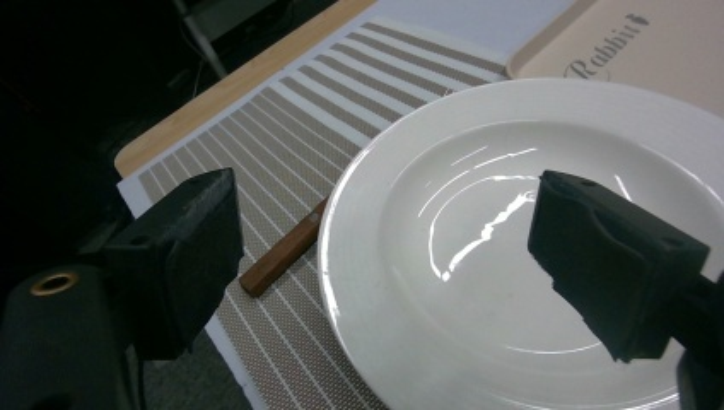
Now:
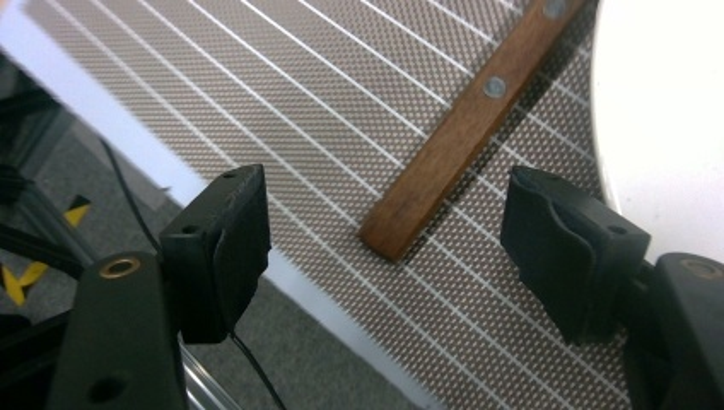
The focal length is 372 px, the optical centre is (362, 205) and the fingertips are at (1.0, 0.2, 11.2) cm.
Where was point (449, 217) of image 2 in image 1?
[288, 280]
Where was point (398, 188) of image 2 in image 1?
[263, 257]
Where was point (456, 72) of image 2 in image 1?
[304, 209]
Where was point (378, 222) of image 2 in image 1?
[248, 272]
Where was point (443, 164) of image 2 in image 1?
[283, 248]
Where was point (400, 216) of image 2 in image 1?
[259, 270]
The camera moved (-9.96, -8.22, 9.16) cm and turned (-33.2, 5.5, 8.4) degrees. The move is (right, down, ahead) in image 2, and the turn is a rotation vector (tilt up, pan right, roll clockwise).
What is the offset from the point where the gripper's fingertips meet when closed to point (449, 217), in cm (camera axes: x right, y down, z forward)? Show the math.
Same point in image 1: (288, 280)
Lens distortion: small
Without the rotation = (288, 280) rotated by (33.2, -5.5, -8.4) degrees = (241, 70)
Shift in x = 241 - 449 = -208 px
Pixels from centre = 241 - 362 = -121 px
Depth = (focal length × move right - pixels from centre × move ahead) / shift = (372 × (-9.96) - (-121) × 9.16) / (-208) = (-3705.12 - (-1108.36)) / (-208) = -2596.76 / (-208) = 12.5 cm
Right of the camera = (x - centre x) × depth / focal length = (449 - 362) × 12.5 / 372 = 2.9 cm
Down from the camera = (y - centre y) × depth / focal length = (217 - 205) × 12.5 / 372 = 0.4 cm
Offset = (right, down, depth) - fingertips = (2.9, 0.4, 12.5) - (1.0, 0.2, 11.2) = (1.9, 0.2, 1.3) cm
Between the fingers? maybe
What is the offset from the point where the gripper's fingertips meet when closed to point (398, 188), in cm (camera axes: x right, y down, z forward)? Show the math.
Same point in image 1: (263, 257)
Lens distortion: small
Without the rotation = (263, 257) rotated by (33.2, -5.5, -8.4) degrees = (205, 48)
Shift in x = 205 - 398 = -193 px
Pixels from centre = 205 - 362 = -157 px
Depth = (focal length × move right - pixels from centre × move ahead) / shift = (372 × (-9.96) - (-157) × 9.16) / (-193) = (-3705.12 - (-1438.12)) / (-193) = -2267 / (-193) = 11.7 cm
Right of the camera = (x - centre x) × depth / focal length = (398 - 362) × 11.7 / 372 = 1.1 cm
Down from the camera = (y - centre y) × depth / focal length = (188 - 205) × 11.7 / 372 = -0.5 cm
Offset = (right, down, depth) - fingertips = (1.1, -0.5, 11.7) - (1.0, 0.2, 11.2) = (0.1, -0.7, 0.5) cm
Between the fingers? maybe
